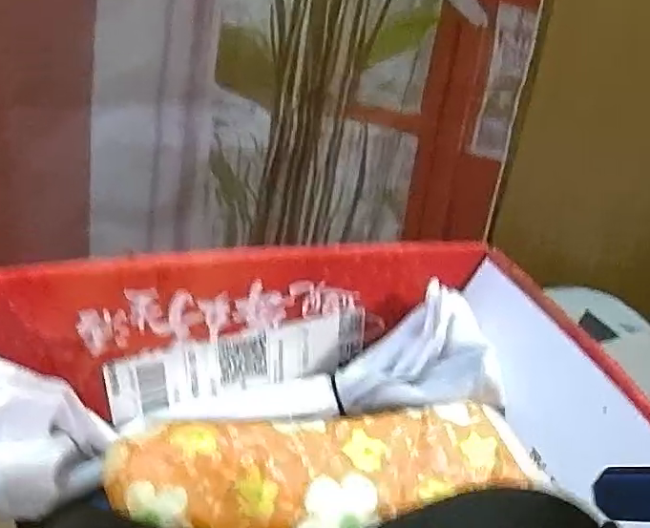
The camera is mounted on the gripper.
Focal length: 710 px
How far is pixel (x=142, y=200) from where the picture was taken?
22.1 in
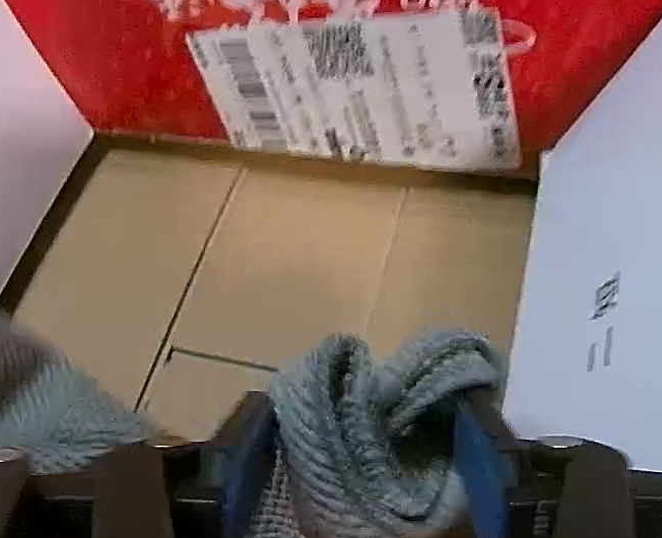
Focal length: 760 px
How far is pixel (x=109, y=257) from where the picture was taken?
13.4 in
